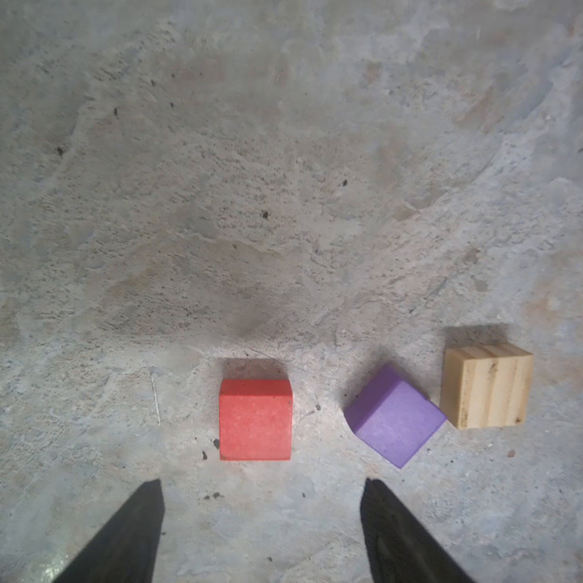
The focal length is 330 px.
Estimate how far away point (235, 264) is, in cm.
13.6
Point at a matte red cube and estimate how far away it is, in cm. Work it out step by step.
Pixel: (255, 426)
Opposite edges: (219, 420), (292, 420)
Span in pixels = 292 − 219 = 73 px
True span ≈ 3.0 cm
Distance from the camera = focal length × true span / span in pixels = 330 × 3.0 / 73 = 13.6 cm
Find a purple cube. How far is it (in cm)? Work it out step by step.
Pixel: (396, 423)
Opposite edges: (368, 444), (417, 390)
Span in pixels = √((417 − 368)² + (444 − 390)²) = 73 px
True span ≈ 3.0 cm
Distance from the camera = focal length × true span / span in pixels = 330 × 3.0 / 73 = 13.6 cm
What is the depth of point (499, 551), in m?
0.172
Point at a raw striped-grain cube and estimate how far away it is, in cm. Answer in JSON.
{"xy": [487, 386], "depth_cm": 13.5}
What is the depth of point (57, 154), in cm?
12.5
